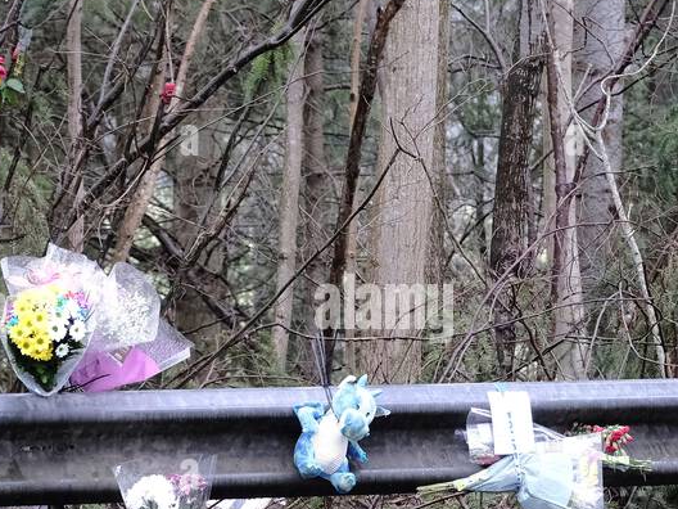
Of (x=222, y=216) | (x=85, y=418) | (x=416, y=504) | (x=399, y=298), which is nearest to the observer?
(x=85, y=418)

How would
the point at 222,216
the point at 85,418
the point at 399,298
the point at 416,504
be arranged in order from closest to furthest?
the point at 85,418
the point at 416,504
the point at 222,216
the point at 399,298

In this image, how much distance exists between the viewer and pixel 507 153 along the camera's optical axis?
13.8 metres

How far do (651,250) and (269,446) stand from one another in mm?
2906

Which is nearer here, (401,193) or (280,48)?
(280,48)

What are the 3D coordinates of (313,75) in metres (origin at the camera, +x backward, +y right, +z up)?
(-16.45, -0.25, 1.80)

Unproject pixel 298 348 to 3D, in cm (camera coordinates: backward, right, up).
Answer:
(-1415, -35, -83)

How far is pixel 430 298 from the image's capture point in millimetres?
9549

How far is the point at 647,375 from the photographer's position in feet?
25.1

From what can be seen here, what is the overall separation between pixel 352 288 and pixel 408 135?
1.24 m

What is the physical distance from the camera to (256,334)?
28.4 feet

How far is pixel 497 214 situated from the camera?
14011mm

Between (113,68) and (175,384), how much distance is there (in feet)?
7.04

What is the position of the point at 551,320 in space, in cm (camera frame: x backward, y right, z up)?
(-829, 110, -34)

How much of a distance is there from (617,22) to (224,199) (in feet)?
14.4

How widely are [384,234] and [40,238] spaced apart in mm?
4587

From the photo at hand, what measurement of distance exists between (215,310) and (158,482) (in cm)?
426

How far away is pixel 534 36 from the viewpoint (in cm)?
1504

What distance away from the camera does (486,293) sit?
27.8 ft

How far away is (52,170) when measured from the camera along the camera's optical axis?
27.4ft

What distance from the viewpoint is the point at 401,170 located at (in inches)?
484

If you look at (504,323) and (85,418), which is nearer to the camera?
(85,418)

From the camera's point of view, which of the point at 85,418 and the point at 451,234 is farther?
the point at 451,234
